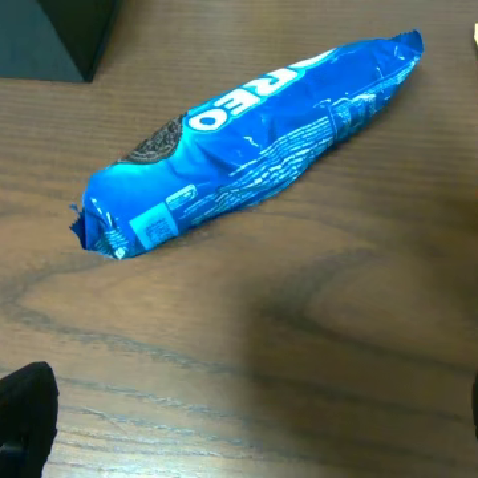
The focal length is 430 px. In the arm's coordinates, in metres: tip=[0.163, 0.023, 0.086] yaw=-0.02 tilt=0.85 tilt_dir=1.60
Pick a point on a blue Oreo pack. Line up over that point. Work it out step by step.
Blue Oreo pack: at (251, 140)
Where the gripper would land: (271, 411)
Error right in the image ≈ -0.008 m
Error up in the image ≈ 0.112 m
Image right, in the arm's axes = (cos(yaw), sin(yaw)) = (cos(-0.02), sin(-0.02)) = (1.000, -0.020)
Image up, in the arm's axes = (-sin(yaw), cos(yaw)) = (0.020, 1.000)
Move = error right × image right + error up × image up = -0.008 × (1.000, -0.020) + 0.112 × (0.020, 1.000) = (-0.006, 0.112) m
Goal = tip + move = (0.163, 0.023) + (-0.006, 0.112) = (0.157, 0.135) m
Length of the move = √((-0.006)² + 0.112²) = 0.112 m
Lined up to begin with (within 0.02 m)? 0.112 ≥ 0.02, so no
